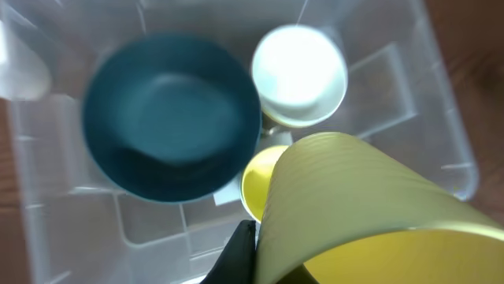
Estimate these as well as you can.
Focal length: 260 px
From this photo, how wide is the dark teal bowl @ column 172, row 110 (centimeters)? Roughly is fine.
roughly 16 cm
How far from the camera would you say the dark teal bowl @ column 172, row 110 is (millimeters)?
303 mm from the camera.
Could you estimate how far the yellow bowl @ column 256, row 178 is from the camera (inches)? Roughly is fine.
Close to 9 in.
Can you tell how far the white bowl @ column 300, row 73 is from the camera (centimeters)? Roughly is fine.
I'd say 35 cm.
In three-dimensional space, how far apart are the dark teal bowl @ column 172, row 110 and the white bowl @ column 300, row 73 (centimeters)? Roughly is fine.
I get 18 cm.
